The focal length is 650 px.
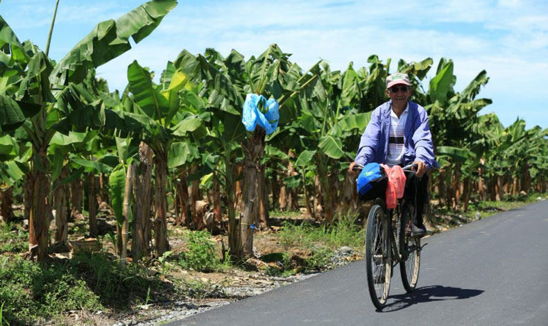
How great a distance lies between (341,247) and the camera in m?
12.4

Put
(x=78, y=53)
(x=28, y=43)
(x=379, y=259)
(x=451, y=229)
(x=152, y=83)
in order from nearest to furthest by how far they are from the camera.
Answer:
1. (x=379, y=259)
2. (x=78, y=53)
3. (x=28, y=43)
4. (x=152, y=83)
5. (x=451, y=229)

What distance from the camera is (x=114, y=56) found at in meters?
8.02

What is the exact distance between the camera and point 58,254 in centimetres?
953

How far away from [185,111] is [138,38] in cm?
543

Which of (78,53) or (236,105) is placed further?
(236,105)

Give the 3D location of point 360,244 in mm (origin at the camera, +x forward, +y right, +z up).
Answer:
(12891, 1702, -1606)

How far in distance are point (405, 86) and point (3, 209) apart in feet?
39.1

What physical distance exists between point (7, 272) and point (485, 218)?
17.1 metres

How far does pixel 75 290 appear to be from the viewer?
698 cm

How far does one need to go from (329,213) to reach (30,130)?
9487 millimetres

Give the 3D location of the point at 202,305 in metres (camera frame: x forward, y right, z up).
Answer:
(7.42, -0.81, -1.62)

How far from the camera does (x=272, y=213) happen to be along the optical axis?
70.6 ft

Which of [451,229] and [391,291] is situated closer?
[391,291]

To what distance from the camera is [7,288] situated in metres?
6.54

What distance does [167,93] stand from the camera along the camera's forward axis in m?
10.2

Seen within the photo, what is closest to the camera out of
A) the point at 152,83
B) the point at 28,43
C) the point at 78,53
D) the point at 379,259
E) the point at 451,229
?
the point at 379,259

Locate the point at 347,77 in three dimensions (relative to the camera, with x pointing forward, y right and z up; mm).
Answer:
(16500, 1863, 2160)

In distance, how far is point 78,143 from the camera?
10664 mm

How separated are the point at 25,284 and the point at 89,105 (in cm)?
213

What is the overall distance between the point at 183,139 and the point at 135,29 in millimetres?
3834

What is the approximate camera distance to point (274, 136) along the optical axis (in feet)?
50.0

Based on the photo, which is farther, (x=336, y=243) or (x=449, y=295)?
(x=336, y=243)
